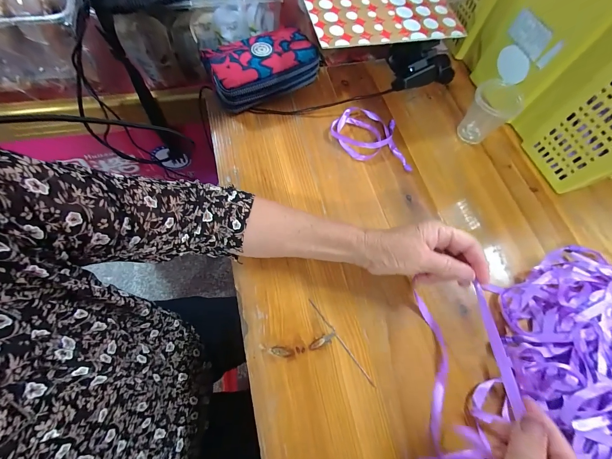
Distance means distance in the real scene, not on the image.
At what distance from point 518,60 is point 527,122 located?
0.102 meters

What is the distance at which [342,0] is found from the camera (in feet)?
1.332

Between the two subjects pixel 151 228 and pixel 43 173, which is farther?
pixel 151 228

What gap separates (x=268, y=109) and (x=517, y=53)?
41.4 centimetres

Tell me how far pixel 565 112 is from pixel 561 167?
0.259 ft

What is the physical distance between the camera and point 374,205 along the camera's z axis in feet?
1.269

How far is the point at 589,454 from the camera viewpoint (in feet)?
0.871

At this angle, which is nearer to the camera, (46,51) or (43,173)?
(43,173)

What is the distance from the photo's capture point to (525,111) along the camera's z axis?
0.436 metres

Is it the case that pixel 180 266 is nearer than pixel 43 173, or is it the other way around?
pixel 43 173

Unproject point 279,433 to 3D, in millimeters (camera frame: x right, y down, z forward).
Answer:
(-29, 221, 282)

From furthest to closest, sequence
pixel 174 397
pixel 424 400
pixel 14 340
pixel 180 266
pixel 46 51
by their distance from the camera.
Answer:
pixel 180 266, pixel 46 51, pixel 174 397, pixel 424 400, pixel 14 340

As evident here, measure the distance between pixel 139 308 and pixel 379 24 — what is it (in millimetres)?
510

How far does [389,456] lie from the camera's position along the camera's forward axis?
275 mm

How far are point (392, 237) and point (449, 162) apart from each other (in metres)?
0.248

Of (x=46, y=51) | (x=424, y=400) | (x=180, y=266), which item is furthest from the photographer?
(x=180, y=266)

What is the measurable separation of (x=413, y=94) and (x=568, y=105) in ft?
0.708

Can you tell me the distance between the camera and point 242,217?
0.304 metres

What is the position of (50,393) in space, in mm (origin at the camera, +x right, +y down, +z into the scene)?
(-187, 120, 191)

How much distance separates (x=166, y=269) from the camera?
107.6 centimetres

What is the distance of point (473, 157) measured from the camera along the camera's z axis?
0.432 m

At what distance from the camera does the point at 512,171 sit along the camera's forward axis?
1.406 feet

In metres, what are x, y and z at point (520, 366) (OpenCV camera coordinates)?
(0.248, 0.158, 0.300)
